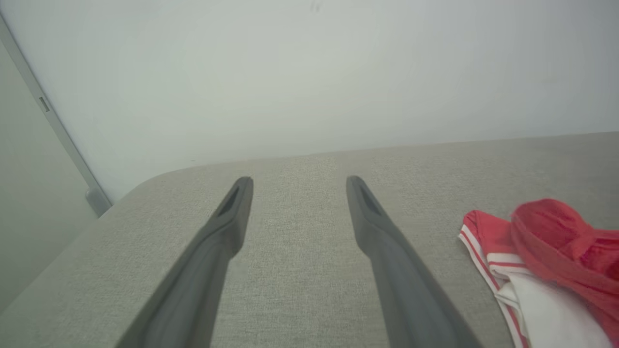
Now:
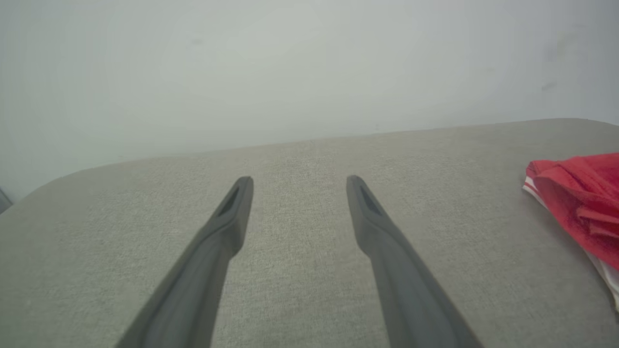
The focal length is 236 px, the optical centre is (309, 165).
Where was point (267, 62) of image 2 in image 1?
[331, 77]
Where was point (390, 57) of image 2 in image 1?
[450, 70]
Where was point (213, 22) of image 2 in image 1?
[286, 44]
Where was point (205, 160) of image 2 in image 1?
[281, 164]
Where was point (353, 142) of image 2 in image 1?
[415, 151]
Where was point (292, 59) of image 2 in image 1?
[354, 74]
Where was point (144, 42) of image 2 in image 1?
[228, 63]
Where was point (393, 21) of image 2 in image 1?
[454, 36]
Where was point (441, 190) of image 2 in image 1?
[510, 197]
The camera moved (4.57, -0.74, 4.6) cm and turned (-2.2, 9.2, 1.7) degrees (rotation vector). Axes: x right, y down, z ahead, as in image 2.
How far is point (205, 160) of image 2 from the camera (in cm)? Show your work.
Same point in image 1: (281, 164)
Lens distortion: small
Without the rotation = (281, 164) rotated by (2.2, -9.2, -1.7) degrees = (241, 156)
Disparity in x = 241 − 205 = 36 px
Pixels from centre = 241 − 309 = -68 px
Depth = (focal length × move right − pixels from centre × move ahead) / disparity = (236 × 4.57 − (-68) × 4.6) / 36 = (1078.52 − (-312.8)) / 36 = 1391.32 / 36 = 38.6 cm
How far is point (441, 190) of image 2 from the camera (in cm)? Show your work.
Same point in image 1: (510, 197)
Lens distortion: too large to triangulate
Depth ≈ 26.8 cm
